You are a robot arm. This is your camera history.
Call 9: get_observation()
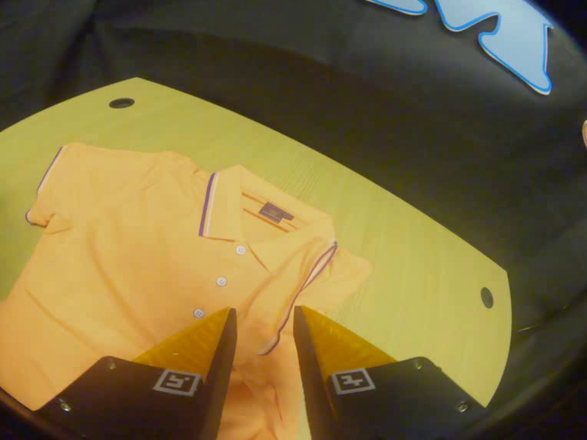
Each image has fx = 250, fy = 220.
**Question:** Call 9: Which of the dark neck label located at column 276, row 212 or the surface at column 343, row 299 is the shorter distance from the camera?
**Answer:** surface at column 343, row 299

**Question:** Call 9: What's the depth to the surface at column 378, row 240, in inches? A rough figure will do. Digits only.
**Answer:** 14

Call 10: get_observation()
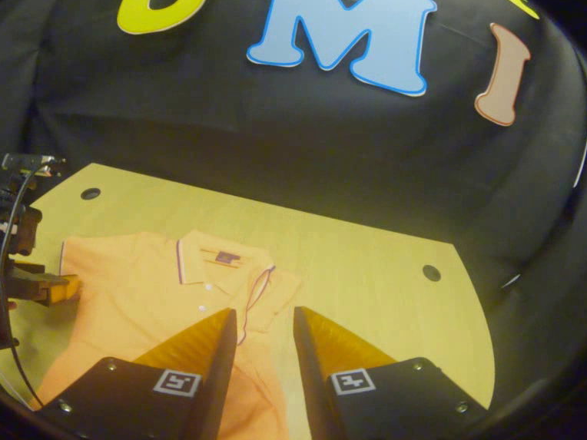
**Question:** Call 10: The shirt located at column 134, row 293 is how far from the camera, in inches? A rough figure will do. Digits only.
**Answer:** 12

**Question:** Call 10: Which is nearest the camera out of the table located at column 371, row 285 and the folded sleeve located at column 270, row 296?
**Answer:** folded sleeve

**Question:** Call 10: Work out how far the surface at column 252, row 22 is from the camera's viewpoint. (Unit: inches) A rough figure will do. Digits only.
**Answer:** 13

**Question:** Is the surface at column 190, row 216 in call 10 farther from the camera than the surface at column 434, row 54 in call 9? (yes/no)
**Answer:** Yes.

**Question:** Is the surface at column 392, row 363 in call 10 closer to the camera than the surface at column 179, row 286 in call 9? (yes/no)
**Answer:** Yes.

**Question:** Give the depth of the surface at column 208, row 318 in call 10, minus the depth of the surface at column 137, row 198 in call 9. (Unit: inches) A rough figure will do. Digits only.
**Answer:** -4

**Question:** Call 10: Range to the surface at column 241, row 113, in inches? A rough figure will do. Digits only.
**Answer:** 18

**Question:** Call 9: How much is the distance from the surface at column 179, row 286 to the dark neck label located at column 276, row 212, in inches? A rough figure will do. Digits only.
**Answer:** 6

